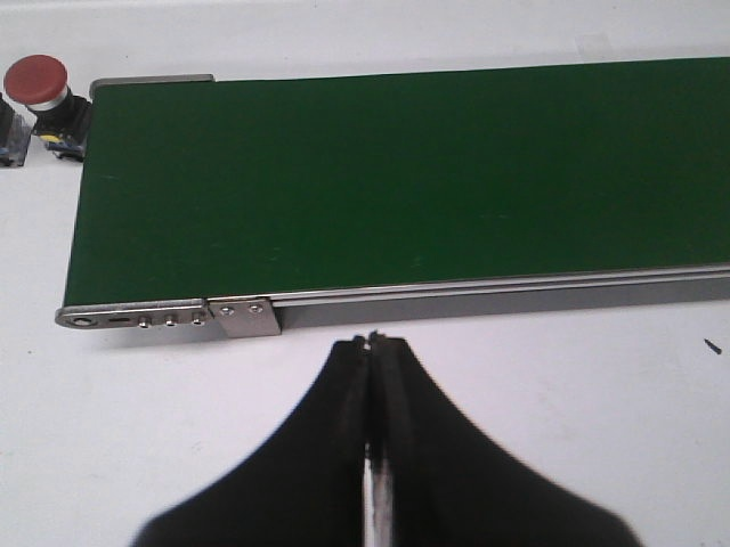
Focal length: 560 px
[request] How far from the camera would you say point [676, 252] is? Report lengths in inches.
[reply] It's roughly 12.7 inches from the lens.
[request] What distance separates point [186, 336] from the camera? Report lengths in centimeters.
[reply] The depth is 36.7 centimeters.
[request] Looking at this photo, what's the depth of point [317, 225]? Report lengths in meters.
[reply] 0.326 meters from the camera.
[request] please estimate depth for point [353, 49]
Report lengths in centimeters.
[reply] Close to 47.1 centimeters.
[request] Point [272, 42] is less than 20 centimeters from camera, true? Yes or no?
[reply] No
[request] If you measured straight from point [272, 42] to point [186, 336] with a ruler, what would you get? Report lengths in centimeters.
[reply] Estimated: 25.6 centimeters.
